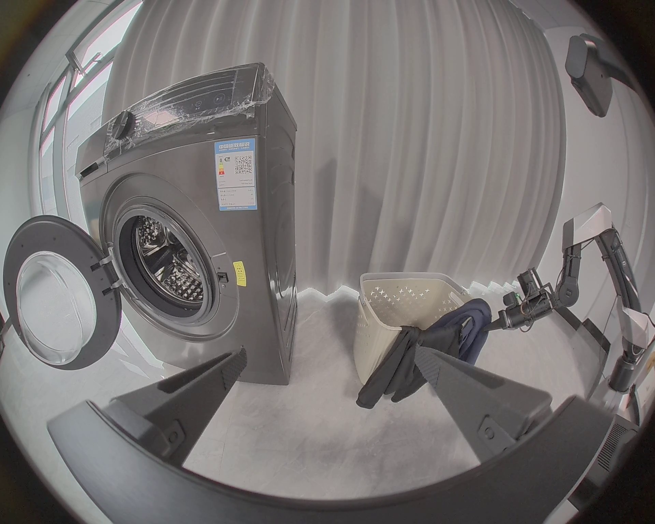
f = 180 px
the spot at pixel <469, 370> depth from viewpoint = 5.5 cm.
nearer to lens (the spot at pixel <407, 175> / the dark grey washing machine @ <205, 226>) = The dark grey washing machine @ <205, 226>.
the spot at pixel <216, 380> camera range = 6.6 cm.
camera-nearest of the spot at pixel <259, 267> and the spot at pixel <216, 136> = The spot at pixel <216, 136>.
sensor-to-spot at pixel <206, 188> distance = 24.3 cm.
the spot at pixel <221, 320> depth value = 38.3 cm.
